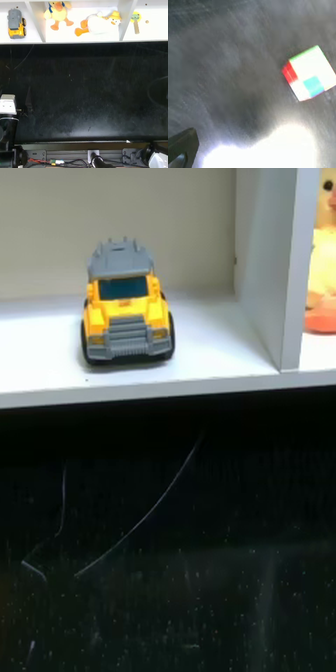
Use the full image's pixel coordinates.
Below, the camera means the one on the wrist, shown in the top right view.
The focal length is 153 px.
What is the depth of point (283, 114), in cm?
24.7
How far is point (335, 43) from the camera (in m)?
0.28
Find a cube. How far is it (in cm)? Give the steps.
Position in the image: (312, 73)
Opposite edges: (298, 54), (320, 93)
Size in pixels = sqrt((320 - 298)**2 + (93 - 54)**2) = 45 px
Physical size ~ 6.3 cm
Distance = focal length * physical size / size in pixels = 153 * 6.3 / 45 = 21.4 cm
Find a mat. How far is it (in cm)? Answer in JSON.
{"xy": [192, 65], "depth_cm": 24.2}
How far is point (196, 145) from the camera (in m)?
0.10
